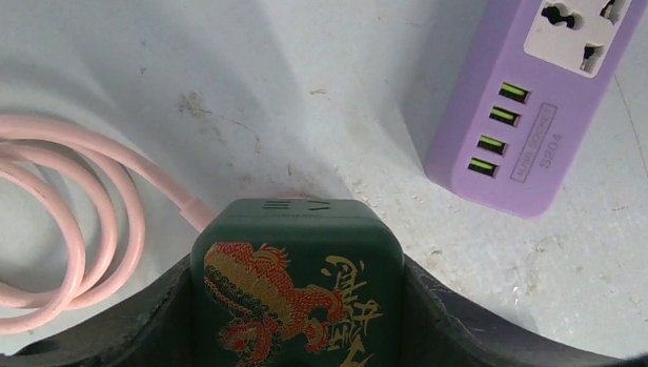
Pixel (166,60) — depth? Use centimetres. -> Roughly 19.3cm from the viewpoint.
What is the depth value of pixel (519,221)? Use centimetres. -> Maybe 22.9cm.
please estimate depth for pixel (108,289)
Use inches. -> Approximately 8.0in.
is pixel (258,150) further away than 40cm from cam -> No.
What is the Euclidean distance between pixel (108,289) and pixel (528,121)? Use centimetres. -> Around 19.8cm.
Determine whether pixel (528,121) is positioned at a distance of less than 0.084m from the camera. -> No.
